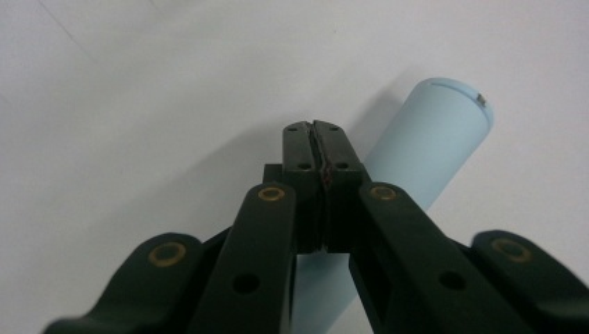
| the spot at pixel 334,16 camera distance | 12.2 cm |
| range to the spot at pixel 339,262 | 10.4 cm |
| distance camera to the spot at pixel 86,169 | 10.6 cm |
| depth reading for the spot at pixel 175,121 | 11.2 cm |
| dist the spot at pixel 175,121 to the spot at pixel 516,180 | 14.7 cm |
